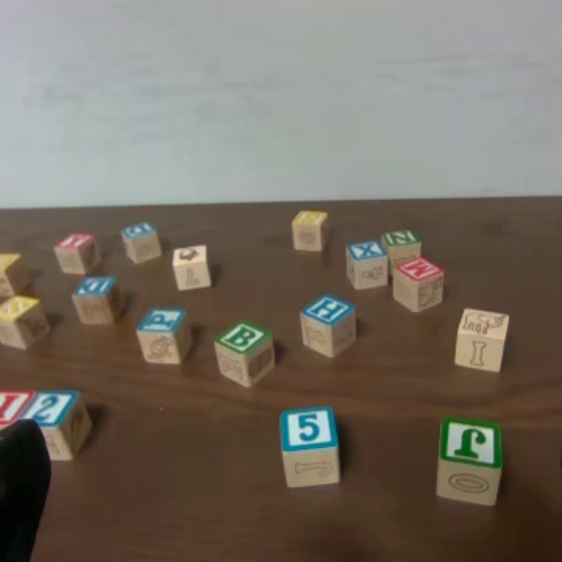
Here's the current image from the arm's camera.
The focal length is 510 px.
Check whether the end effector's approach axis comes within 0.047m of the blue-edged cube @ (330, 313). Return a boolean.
false
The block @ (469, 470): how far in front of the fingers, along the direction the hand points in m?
0.119m in the pointing direction.
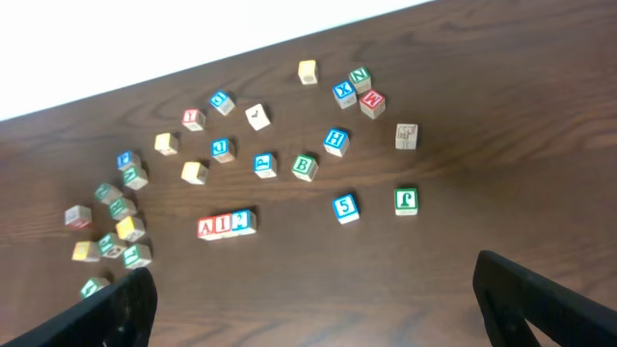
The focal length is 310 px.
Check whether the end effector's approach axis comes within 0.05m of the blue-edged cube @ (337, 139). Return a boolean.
false
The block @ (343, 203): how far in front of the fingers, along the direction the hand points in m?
0.322m in the pointing direction.
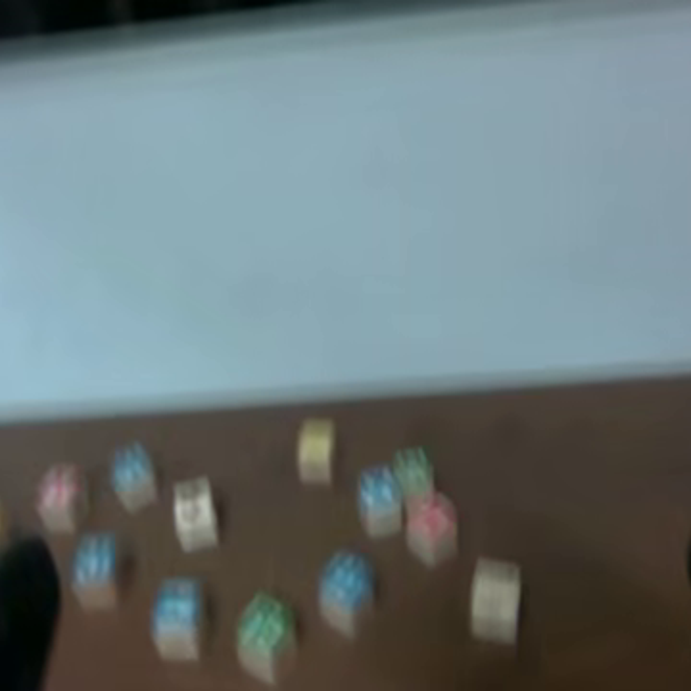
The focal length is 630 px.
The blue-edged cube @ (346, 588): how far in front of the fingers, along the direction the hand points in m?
0.261m in the pointing direction.
